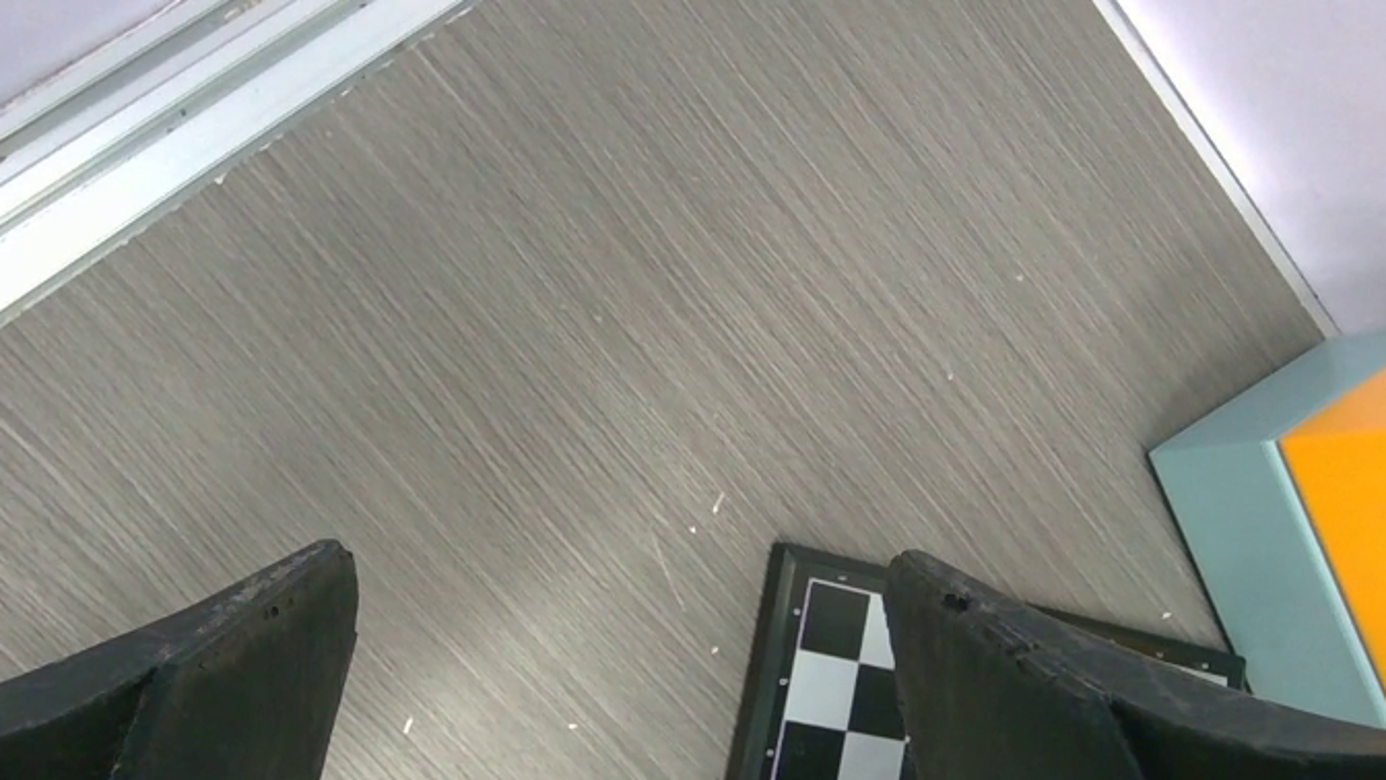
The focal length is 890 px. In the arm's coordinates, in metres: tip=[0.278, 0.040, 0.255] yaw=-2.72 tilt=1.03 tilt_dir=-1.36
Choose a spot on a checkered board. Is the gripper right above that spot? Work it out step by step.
Checkered board: at (817, 758)
Where the gripper would land: (440, 575)
Error right in the image ~ 0.166 m
Error up in the image ~ -0.082 m
Image right, in the arm's axes = (cos(yaw), sin(yaw)) = (cos(-2.72), sin(-2.72)) = (-0.912, -0.409)
Image up, in the arm's axes = (-sin(yaw), cos(yaw)) = (0.409, -0.912)
Move = error right * image right + error up * image up = 0.166 * (-0.912, -0.409) + (-0.082) * (0.409, -0.912) = (-0.185, 0.007) m
Goal = tip + move = (0.278, 0.040) + (-0.185, 0.007) = (0.093, 0.047) m
Distance to move = sqrt((-0.185)**2 + 0.007**2) = 0.185 m
Lined up (within 0.02 m)? 0.185 >= 0.02, so no
